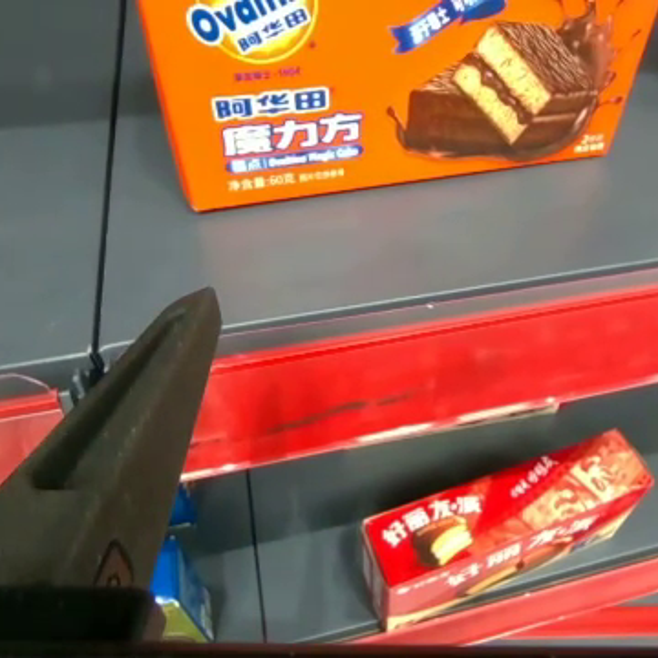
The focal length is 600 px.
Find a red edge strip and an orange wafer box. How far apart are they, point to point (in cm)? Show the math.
Red edge strip: pixel (432, 373), depth ≈ 21.2 cm
Orange wafer box: pixel (397, 92), depth ≈ 21.6 cm
Difference in the image plane ≈ 10.2 cm
Depth difference = 21.6 - 21.2 = 0.4 cm
Straight-line distance = √(difference in the image plane² + depth difference²) = √(10.2² + 0.4²) = 10.2 cm
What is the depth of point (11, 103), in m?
0.268
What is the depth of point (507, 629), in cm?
53.6
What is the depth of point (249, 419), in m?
0.201
